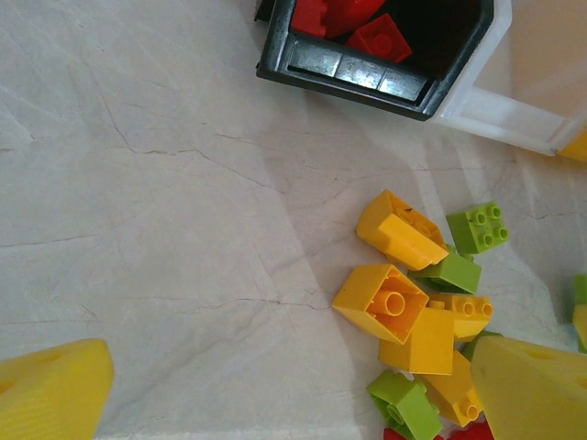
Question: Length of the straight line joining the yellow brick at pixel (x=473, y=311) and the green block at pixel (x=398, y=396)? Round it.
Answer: Roughly 0.07 m in a straight line.

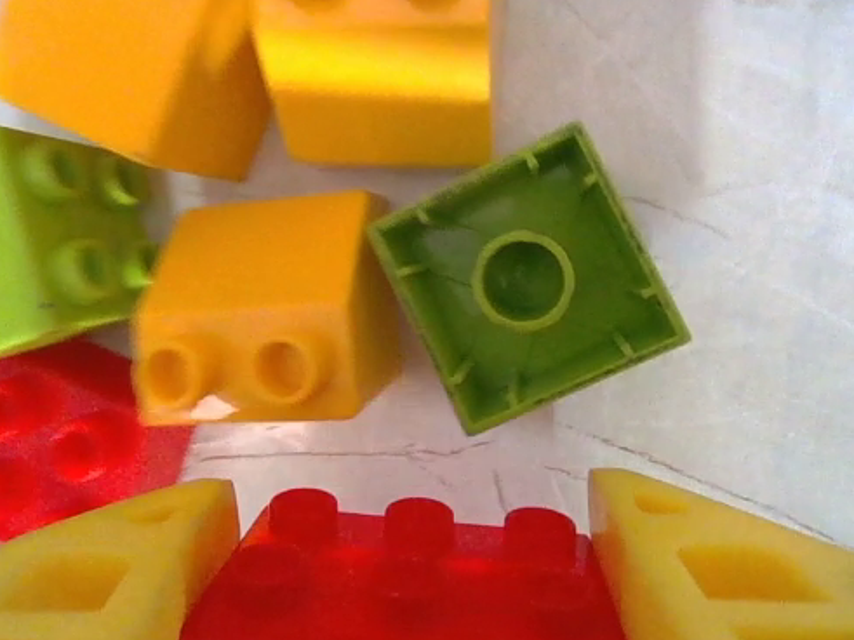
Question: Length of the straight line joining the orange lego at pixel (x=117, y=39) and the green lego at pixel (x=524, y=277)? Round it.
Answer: Roughly 0.06 m in a straight line.

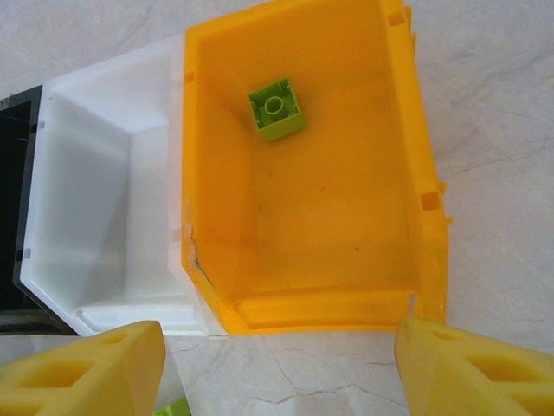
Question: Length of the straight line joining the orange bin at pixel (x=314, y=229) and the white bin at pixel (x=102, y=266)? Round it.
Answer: Roughly 0.16 m in a straight line.

